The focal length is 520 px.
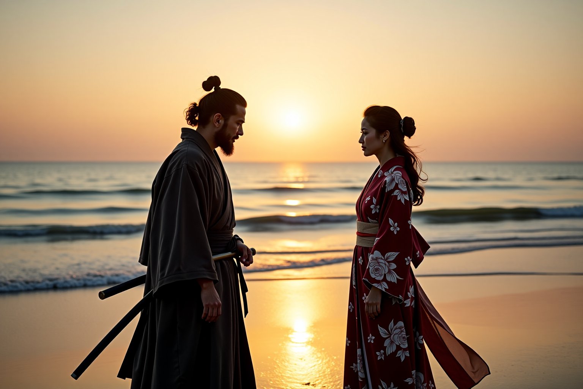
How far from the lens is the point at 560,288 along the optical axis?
215 inches

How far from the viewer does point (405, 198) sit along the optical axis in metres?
2.31

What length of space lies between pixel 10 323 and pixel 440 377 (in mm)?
3376

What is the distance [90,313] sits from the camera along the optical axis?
15.0 ft

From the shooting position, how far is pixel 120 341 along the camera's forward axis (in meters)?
3.83

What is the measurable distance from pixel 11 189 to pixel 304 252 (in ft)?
64.1

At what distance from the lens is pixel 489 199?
66.9 feet

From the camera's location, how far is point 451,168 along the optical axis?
61094mm

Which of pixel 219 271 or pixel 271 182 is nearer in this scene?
pixel 219 271

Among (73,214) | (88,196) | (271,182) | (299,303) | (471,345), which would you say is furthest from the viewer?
(271,182)

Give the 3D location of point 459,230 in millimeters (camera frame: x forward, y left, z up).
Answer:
(11914, -3829, -807)

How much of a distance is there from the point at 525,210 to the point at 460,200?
16.4ft

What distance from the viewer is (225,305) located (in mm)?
2145

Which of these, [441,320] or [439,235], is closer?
[441,320]

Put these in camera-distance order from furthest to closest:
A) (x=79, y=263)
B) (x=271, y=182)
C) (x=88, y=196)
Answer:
(x=271, y=182) > (x=88, y=196) > (x=79, y=263)

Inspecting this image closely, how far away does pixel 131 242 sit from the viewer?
9516mm

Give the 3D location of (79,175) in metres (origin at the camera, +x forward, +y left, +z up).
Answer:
(36.03, 14.56, 1.29)

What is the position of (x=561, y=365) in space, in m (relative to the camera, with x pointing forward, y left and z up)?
(3.31, -1.70, -1.08)

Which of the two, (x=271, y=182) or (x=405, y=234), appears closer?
(x=405, y=234)

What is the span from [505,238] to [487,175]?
113ft

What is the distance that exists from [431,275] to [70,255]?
5.14 metres

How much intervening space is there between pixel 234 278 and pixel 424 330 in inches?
36.3

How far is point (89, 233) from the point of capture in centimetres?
1095
